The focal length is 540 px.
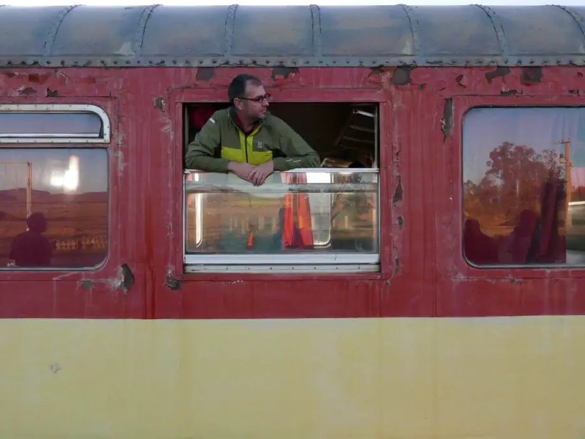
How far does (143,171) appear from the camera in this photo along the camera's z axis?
3.00 m

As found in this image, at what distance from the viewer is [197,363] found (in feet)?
9.70

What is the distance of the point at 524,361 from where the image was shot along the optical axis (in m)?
2.98

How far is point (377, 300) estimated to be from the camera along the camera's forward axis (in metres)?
2.97

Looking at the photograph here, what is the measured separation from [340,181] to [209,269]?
0.88 m

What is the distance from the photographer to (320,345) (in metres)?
2.96

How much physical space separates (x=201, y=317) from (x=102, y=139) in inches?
44.5

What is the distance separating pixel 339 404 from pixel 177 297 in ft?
3.50

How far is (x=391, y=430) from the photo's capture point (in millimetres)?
2955

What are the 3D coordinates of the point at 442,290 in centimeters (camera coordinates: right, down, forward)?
(83, 40, 300)

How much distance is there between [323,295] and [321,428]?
73 cm

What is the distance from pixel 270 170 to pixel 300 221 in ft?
1.08

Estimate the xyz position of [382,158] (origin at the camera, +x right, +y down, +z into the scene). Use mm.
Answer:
(502, -341, 3015)

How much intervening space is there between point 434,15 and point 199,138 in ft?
5.14

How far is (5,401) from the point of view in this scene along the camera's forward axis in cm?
296

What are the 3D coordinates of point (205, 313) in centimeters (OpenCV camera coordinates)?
(-48, 51, 296)

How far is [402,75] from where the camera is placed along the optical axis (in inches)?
119

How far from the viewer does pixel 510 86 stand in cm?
303
